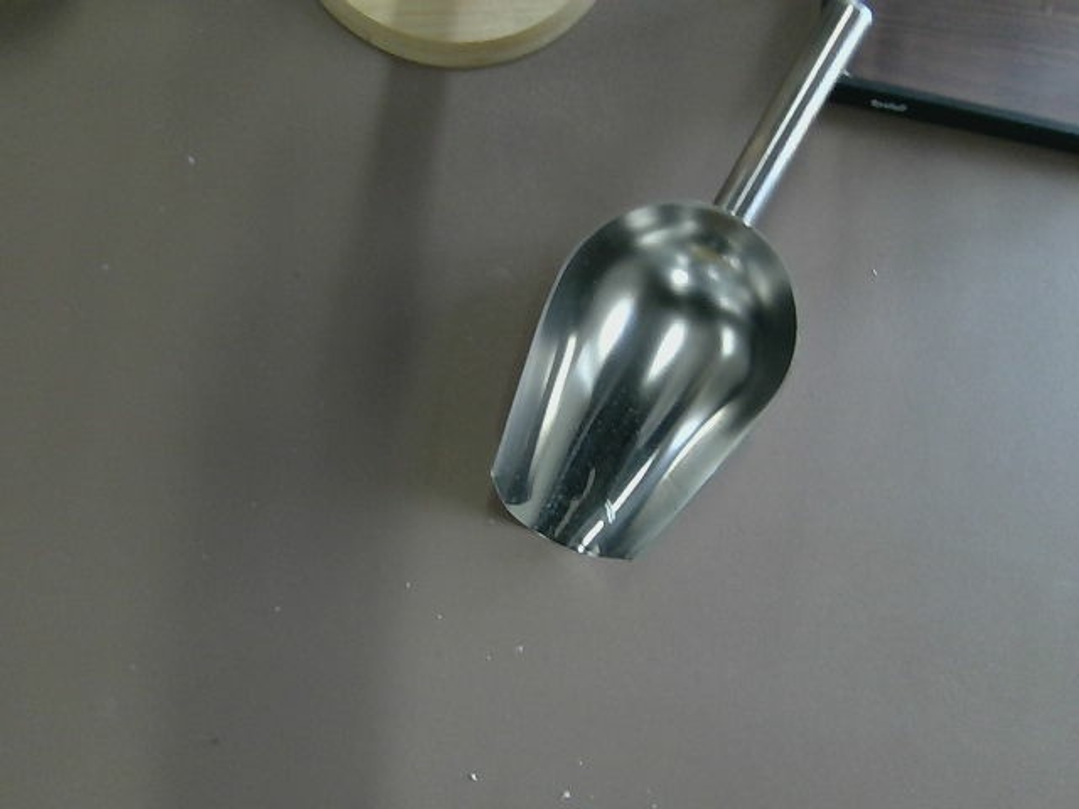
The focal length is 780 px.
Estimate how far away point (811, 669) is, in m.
0.337
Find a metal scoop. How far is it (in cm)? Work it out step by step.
Position in the image: (661, 353)
Endpoints: (608, 222), (794, 315)
Span in pixels = sqrt((794 - 608)^2 + (315 - 222)^2) = 208 px
Real span ≈ 8.0 cm
Distance from the camera = focal length * real span / span in pixels = 780 * 8.0 / 208 = 30.0 cm
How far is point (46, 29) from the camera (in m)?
0.327
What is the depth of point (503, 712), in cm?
32.6
